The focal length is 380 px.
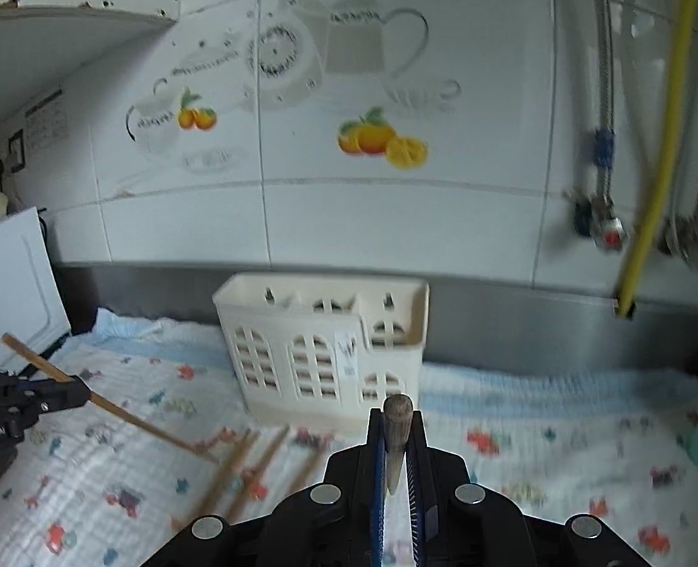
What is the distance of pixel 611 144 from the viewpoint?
29.0 cm

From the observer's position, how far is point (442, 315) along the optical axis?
43.2cm

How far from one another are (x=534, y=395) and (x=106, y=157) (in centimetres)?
70.6

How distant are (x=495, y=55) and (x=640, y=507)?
0.471 meters

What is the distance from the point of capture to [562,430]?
33.4 centimetres

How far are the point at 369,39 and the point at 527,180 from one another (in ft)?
0.762

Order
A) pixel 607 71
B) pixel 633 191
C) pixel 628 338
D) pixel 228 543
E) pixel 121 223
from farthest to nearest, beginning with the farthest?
pixel 121 223 → pixel 628 338 → pixel 633 191 → pixel 607 71 → pixel 228 543

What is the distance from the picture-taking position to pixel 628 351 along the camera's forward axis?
1.238ft

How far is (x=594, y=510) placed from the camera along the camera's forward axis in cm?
23.7

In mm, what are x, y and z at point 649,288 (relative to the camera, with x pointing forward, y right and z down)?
(360, 367, -5)

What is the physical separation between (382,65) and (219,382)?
1.361 ft

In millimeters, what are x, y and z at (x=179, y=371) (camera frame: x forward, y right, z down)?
(468, -232, 112)

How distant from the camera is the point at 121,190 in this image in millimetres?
514

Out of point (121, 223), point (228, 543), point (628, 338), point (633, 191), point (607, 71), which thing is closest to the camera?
point (228, 543)

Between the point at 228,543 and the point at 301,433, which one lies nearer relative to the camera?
the point at 228,543

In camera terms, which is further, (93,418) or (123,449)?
(93,418)

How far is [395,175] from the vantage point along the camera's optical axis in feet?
1.339

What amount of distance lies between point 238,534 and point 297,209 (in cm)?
42.0

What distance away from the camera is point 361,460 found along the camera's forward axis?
84mm

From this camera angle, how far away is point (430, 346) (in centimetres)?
45.1

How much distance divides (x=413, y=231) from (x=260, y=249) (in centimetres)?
20.1

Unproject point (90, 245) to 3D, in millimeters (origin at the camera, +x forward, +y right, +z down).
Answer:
(582, -479, -83)

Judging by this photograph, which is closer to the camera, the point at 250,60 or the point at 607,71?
the point at 607,71
